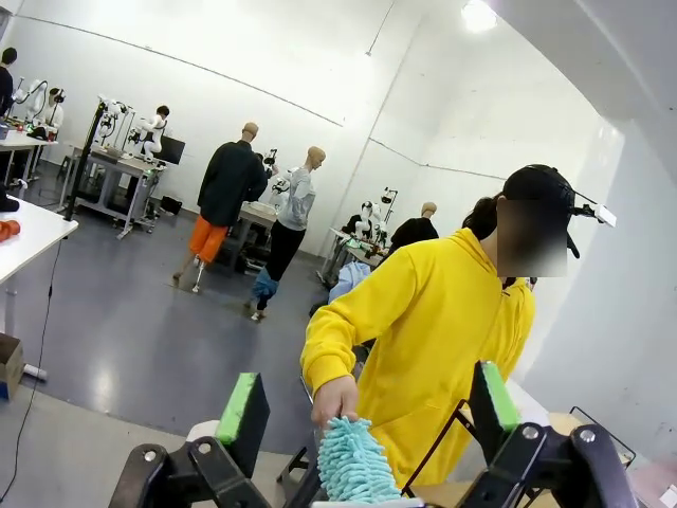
The distance from the camera to the spot at pixel column 389, row 95 comes out to 18.0 ft.
Checking the spot at pixel column 168, row 392 against the spot at pixel column 635, row 326, the farther from the camera turns out to be the spot at pixel column 635, row 326.
As the crow flies, the spot at pixel column 203, row 359 to the spot at pixel column 91, row 386 is 2.8 ft.
The camera sees the spot at pixel column 626, row 346 at a depth of 7.6 ft.
A straight line from the spot at pixel column 168, row 392 to the spot at pixel column 106, row 155 would be 8.5 ft long.
